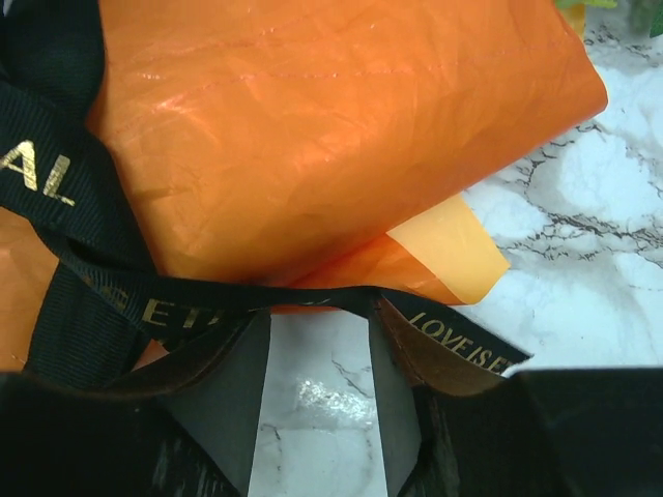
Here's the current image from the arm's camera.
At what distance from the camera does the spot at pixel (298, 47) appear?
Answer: The camera is separated from the spot at pixel (298, 47) by 11 centimetres.
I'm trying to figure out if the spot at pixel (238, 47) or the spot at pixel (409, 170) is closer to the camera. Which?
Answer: Depth-wise, of the spot at pixel (238, 47) and the spot at pixel (409, 170), the nearer is the spot at pixel (238, 47).
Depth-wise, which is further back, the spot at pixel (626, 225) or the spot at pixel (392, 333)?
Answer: Of the spot at pixel (626, 225) and the spot at pixel (392, 333), the one farther from the camera is the spot at pixel (626, 225).
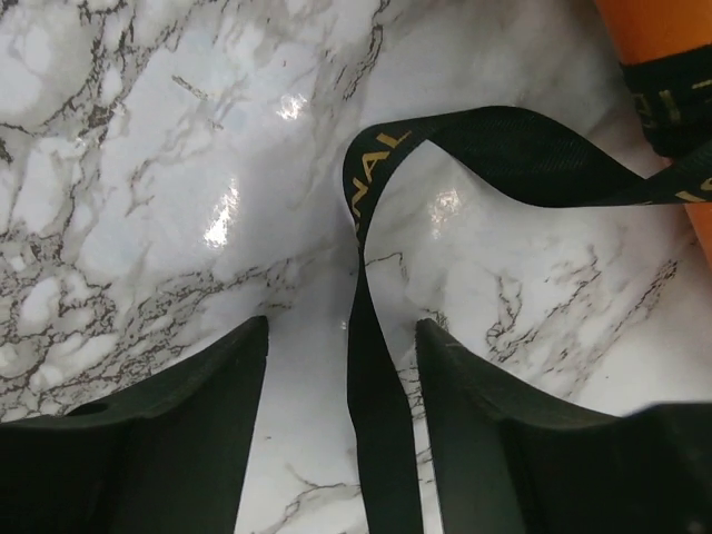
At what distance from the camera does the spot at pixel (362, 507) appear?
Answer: The camera is separated from the spot at pixel (362, 507) by 19 centimetres.
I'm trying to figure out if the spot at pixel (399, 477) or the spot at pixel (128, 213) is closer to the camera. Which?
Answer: Depth-wise, of the spot at pixel (399, 477) and the spot at pixel (128, 213), the nearer is the spot at pixel (128, 213).
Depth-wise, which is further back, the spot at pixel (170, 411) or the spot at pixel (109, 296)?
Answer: Of the spot at pixel (170, 411) and the spot at pixel (109, 296), the one farther from the camera is the spot at pixel (109, 296).
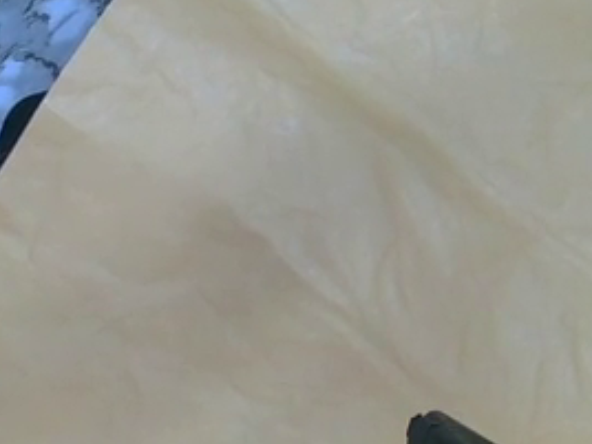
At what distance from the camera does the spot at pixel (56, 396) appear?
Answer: The camera is separated from the spot at pixel (56, 396) by 29 centimetres.
